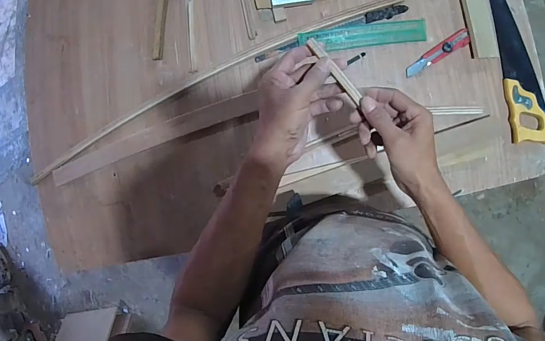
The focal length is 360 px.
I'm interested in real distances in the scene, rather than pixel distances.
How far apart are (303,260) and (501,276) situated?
23.4 cm

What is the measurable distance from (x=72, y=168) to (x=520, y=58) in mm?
1024

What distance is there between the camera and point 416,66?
63.3cm

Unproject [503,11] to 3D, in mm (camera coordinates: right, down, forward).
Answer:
(489, -365, 601)

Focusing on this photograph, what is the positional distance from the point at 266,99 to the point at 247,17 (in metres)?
0.350

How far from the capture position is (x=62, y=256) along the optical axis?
2.413ft

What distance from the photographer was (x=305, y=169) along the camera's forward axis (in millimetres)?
670

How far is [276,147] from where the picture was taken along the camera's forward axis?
1.292 feet

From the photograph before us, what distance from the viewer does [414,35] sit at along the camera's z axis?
624mm

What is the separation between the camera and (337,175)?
25.16 inches

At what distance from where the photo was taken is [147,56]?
2.307 feet

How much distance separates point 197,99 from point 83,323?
4.559 ft

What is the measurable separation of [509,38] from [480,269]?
54.8cm

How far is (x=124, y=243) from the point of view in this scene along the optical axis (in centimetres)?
72.3

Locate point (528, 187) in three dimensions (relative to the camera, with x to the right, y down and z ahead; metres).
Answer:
(1.181, 0.070, 1.336)

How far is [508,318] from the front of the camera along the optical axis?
1.073 ft

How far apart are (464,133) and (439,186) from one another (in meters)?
0.333

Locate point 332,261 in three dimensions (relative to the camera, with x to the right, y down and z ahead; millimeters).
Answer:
(57, 89, 336)
